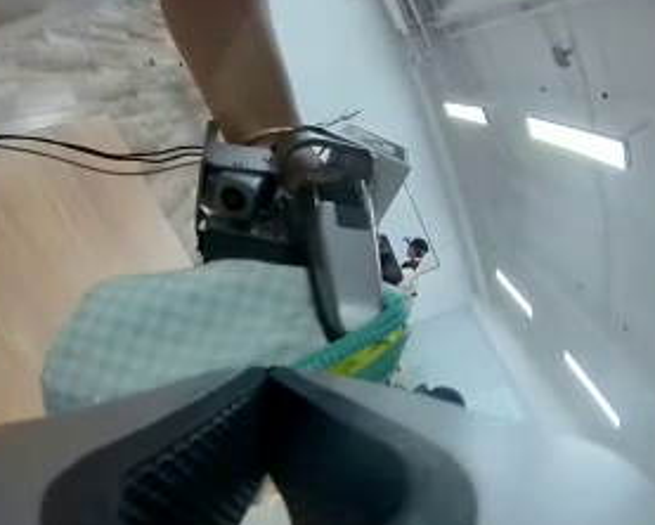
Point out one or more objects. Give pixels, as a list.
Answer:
- check cloth (140, 327)

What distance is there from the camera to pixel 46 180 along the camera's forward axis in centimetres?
34.6

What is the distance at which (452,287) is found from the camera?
6520 millimetres

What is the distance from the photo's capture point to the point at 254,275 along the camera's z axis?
165 millimetres

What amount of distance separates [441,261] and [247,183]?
21.143 ft

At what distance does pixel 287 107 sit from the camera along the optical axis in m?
0.28

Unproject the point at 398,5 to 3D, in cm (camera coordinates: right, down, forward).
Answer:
(125.5, -392.5, 469.8)

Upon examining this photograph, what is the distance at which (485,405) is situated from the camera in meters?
5.36

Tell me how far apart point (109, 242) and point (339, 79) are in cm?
540.2

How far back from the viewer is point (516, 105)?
415.8 cm

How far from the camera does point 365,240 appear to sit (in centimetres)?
18.3

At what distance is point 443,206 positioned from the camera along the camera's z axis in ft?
19.63

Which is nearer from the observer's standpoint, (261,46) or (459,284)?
(261,46)

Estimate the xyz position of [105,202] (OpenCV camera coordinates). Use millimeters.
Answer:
(-327, -80, 458)

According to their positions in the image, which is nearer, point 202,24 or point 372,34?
point 202,24

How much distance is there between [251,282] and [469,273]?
22.414 ft

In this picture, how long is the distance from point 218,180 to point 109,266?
0.33m

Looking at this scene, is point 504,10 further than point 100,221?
Yes
